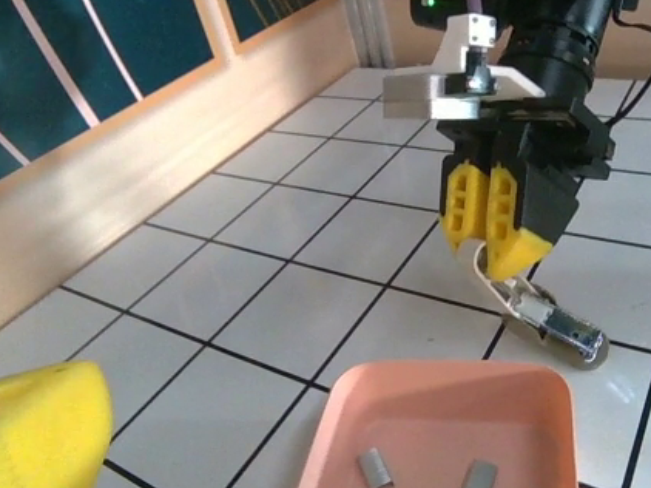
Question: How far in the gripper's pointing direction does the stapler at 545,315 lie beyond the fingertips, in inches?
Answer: 9.3 in

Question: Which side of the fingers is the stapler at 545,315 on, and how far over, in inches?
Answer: Right 3.4 in

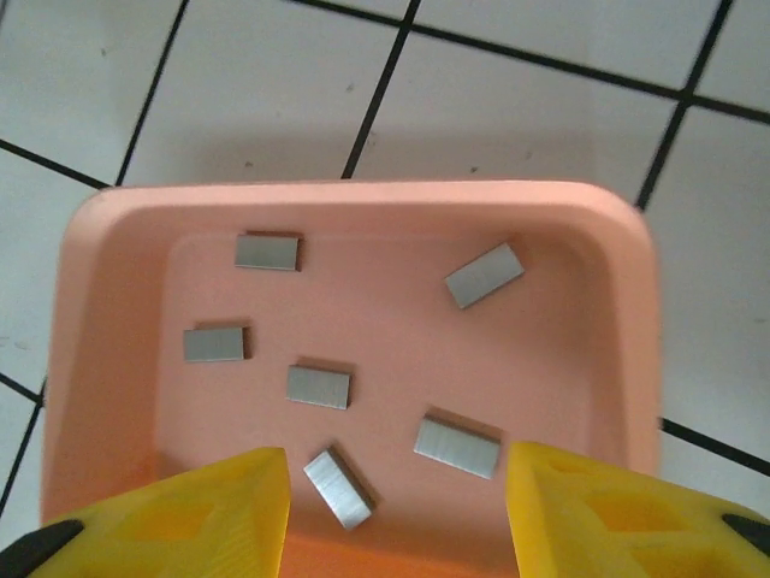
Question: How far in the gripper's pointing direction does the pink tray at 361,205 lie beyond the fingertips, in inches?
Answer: 2.9 in

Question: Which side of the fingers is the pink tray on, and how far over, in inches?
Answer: Left 0.4 in

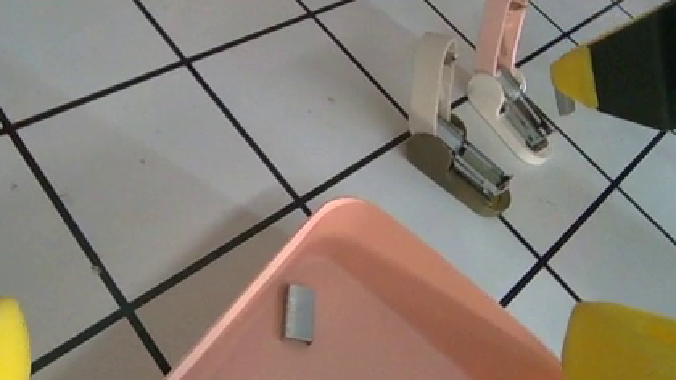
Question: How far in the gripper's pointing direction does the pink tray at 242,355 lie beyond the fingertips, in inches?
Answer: 4.6 in

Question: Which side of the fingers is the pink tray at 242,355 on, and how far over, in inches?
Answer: Left 0.8 in

